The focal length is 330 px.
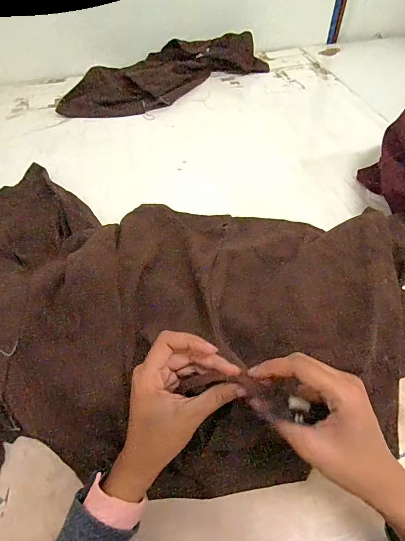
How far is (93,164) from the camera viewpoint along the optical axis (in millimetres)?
709

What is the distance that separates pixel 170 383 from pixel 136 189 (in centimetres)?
45.1

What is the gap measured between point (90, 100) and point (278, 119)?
48.4cm

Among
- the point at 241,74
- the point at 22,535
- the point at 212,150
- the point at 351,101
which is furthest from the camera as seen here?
the point at 241,74

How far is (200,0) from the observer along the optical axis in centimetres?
107.0

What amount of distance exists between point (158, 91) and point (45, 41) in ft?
1.49

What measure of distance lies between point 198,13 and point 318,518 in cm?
132.3

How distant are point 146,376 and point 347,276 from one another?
0.935 ft

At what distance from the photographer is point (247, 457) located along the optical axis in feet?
1.17

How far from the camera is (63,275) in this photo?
0.42m

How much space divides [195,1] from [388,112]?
0.72 metres

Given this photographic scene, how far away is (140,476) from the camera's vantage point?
0.29 metres

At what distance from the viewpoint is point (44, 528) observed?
1.113 feet

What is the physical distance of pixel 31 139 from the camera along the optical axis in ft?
2.61

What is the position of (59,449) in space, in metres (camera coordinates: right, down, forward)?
(-0.146, 0.182, 0.342)

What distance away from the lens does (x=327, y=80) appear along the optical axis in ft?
3.08

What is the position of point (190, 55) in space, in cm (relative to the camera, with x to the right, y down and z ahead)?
(-3.3, -61.1, 95.6)

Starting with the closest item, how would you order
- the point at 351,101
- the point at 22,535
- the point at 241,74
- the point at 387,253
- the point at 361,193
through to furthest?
the point at 22,535, the point at 387,253, the point at 361,193, the point at 351,101, the point at 241,74

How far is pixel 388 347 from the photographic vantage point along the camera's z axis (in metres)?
0.40

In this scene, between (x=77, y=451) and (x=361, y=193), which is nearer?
(x=77, y=451)

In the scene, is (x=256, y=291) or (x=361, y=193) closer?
(x=256, y=291)

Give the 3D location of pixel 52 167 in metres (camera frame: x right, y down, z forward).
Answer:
(-0.312, -0.212, 0.695)

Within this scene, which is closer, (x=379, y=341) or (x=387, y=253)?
(x=379, y=341)
